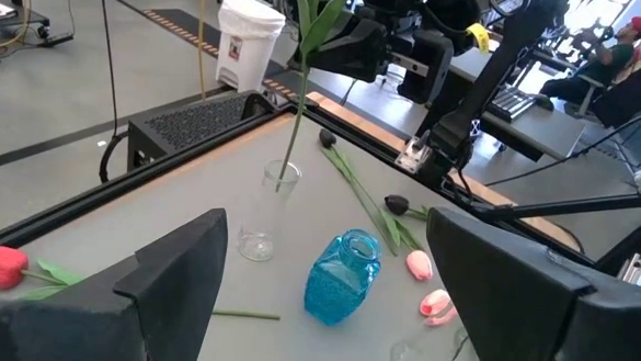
(1) Forward distance along the approach axis, fingertips to the red tulip at x=1, y=261, in cm? Digits only.
Solution: 21
(2) Is the separation between the green leaf at x=50, y=268 and the tool tip below 21 cm? True or false?
Solution: false
(3) What movement along the gripper's own three axes takes its tips to the blue vase, in cm? Digits only. Count right and down and forward as positive.
Solution: [+5, +18, +23]
(4) Is moving up or moving down in the wrist cam view what aims the gripper at the red tulip at x=1, y=261?
Solution: down
(5) Relative to the gripper, is the red tulip at x=1, y=261 on the left? True or false?
Solution: true
